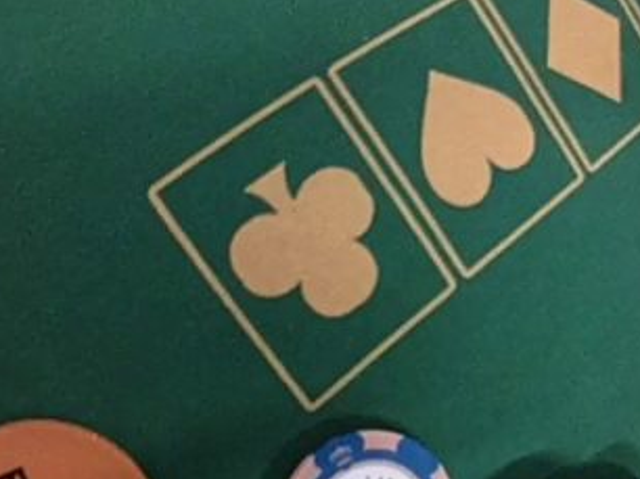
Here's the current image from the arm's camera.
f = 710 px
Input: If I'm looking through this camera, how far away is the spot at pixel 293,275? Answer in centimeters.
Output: ~14.4 centimetres
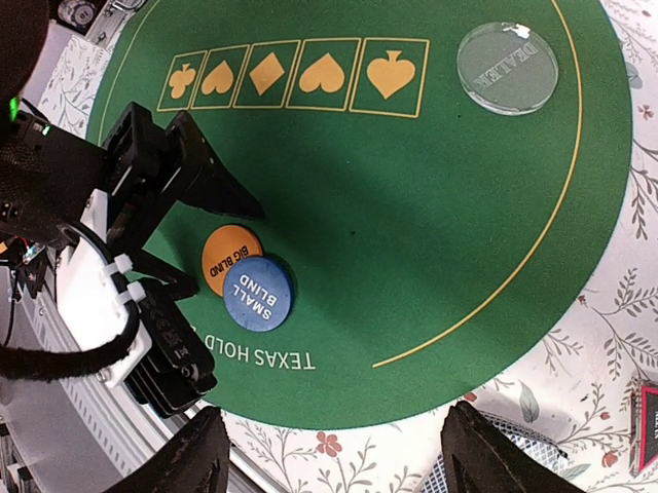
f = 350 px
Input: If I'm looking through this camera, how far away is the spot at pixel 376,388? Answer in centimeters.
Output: ~18.9 centimetres
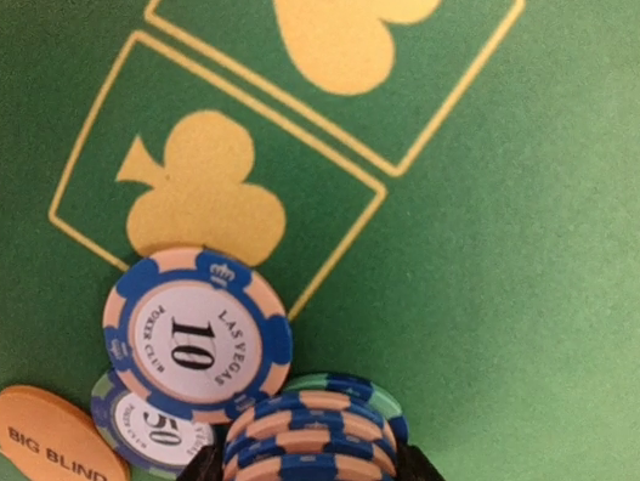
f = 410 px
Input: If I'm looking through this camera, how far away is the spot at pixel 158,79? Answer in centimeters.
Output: ~6.7 centimetres
